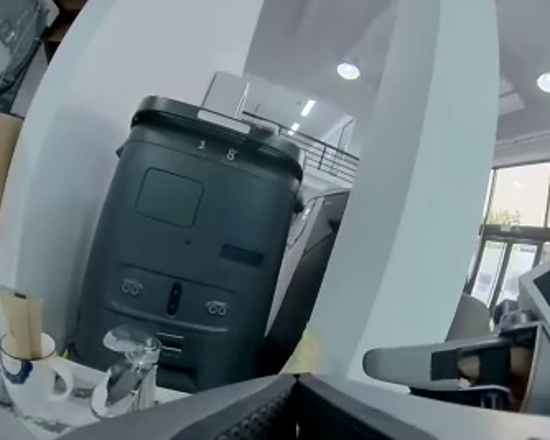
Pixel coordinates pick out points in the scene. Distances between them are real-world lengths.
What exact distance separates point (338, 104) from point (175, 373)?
20.521ft

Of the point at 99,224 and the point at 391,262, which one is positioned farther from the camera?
the point at 99,224

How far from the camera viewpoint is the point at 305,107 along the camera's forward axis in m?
5.95

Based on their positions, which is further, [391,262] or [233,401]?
[391,262]

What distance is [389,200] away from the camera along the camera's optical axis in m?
0.43

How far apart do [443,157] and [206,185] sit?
0.54m

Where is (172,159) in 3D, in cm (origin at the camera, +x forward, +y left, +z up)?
(61.9, 26.3, 15.9)

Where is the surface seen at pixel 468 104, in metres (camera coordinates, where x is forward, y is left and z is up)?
(0.415, -0.390, 0.251)

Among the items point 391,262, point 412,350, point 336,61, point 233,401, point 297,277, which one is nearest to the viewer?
point 233,401

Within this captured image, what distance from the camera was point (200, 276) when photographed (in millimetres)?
626

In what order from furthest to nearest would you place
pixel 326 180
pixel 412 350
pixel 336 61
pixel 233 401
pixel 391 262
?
pixel 326 180
pixel 336 61
pixel 391 262
pixel 412 350
pixel 233 401

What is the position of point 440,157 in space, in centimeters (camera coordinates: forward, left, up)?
(39.6, -29.6, 12.1)

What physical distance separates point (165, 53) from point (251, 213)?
0.86 m

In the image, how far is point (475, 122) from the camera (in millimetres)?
417

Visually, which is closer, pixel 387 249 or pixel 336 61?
pixel 387 249

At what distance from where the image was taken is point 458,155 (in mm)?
405

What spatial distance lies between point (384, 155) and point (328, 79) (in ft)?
19.12

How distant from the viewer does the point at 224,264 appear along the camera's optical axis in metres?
0.64

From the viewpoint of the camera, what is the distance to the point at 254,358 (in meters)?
0.71

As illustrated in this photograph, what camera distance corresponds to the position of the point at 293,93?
560.3cm

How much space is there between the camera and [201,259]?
628 mm

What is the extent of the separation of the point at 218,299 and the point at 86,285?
1.266ft

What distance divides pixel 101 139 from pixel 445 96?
0.95 meters
